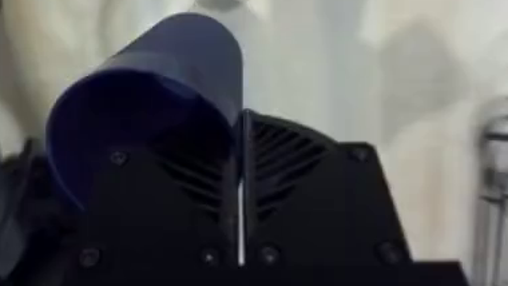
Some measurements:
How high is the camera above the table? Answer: 33.0 cm
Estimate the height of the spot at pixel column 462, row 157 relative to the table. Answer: 0.0 cm
